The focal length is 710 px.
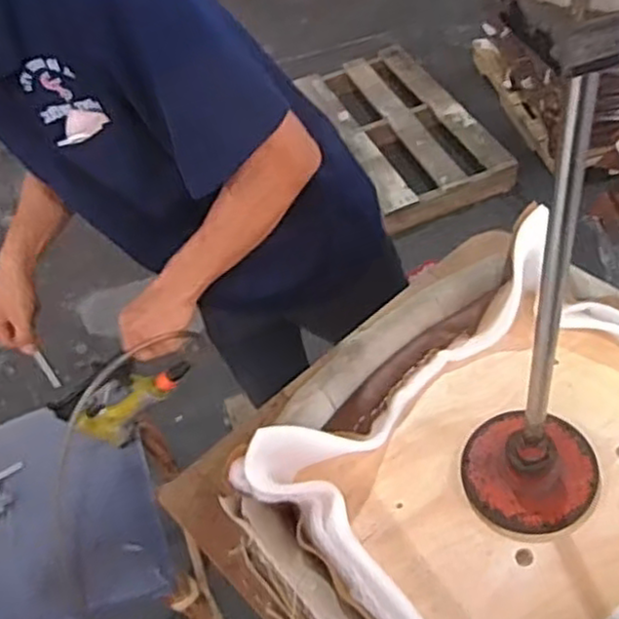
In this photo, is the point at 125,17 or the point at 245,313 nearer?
the point at 125,17

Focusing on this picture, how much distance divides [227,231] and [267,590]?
41.7cm

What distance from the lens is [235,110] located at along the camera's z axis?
2.512ft

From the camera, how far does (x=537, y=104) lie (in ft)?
8.830

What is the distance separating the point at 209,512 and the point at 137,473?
0.483 metres

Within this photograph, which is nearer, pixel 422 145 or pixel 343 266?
pixel 343 266

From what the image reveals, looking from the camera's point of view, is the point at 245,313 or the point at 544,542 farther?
the point at 245,313

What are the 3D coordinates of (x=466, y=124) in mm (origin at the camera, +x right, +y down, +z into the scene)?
(633, -739, 2825)

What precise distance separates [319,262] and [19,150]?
41.7 centimetres

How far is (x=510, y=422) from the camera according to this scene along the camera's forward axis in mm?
780

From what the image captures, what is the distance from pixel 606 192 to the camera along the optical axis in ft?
4.810

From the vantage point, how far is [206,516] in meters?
0.880

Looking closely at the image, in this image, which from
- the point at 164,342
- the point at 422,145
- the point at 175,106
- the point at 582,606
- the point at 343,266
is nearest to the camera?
the point at 582,606

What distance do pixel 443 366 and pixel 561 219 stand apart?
1.336 feet

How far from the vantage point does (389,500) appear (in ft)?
2.526

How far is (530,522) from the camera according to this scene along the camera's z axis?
2.323ft

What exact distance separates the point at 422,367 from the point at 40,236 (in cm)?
59.0

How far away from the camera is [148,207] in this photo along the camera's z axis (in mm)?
889

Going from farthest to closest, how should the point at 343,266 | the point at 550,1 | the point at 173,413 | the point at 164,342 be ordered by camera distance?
1. the point at 173,413
2. the point at 343,266
3. the point at 164,342
4. the point at 550,1

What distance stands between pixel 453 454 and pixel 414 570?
14.0 cm

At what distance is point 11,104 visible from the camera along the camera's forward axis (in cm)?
80.1

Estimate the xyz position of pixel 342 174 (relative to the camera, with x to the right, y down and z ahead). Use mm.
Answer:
(50, -193, 1030)

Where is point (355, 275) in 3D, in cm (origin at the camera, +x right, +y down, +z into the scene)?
(7.8, -5.5, 116.3)
